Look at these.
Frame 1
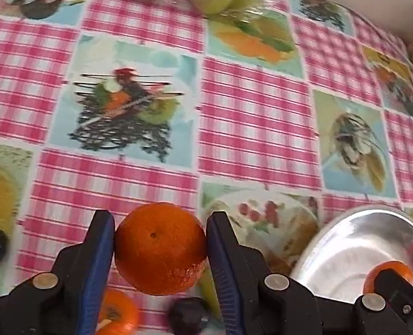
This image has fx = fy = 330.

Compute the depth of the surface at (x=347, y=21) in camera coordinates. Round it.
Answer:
17 inches, roughly.
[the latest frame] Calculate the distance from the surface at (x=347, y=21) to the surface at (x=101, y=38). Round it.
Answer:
15 inches or so.
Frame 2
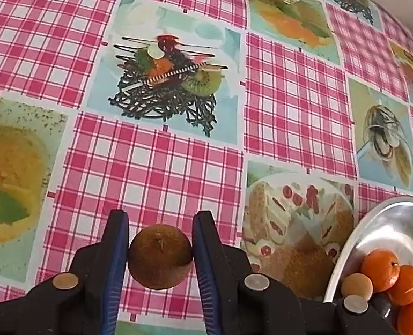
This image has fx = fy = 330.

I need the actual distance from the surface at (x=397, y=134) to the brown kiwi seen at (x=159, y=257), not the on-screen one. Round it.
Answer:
13 inches or so.
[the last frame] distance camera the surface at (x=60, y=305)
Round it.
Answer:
The camera is 3 inches from the surface at (x=60, y=305).
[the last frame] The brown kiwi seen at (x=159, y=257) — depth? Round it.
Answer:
The depth is 5 inches.
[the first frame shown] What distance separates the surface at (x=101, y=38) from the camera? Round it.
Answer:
Around 11 inches.
